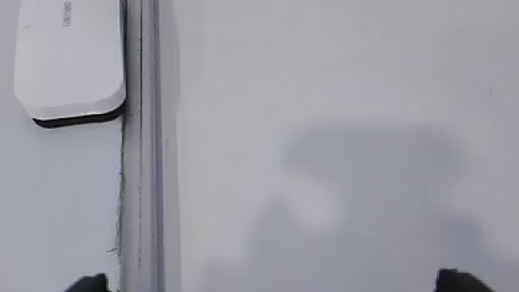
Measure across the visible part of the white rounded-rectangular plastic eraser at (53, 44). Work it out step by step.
Physical span ≈ 6.3 cm
Opposite edges: (16, 46), (122, 41)
Span in pixels = √((122 - 16)² + (46 - 41)²) = 106 px
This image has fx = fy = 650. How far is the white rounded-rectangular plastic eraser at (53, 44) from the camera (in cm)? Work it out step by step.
Distance = focal length × physical span / span in pixels = 650 × 6.3 / 106 = 38.6 cm
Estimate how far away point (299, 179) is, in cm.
36.9
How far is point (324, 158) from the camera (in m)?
0.378
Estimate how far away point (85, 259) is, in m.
0.333
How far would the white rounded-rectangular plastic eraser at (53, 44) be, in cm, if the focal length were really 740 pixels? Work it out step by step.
Distance = focal length × physical span / span in pixels = 740 × 6.3 / 106 = 44.0 cm
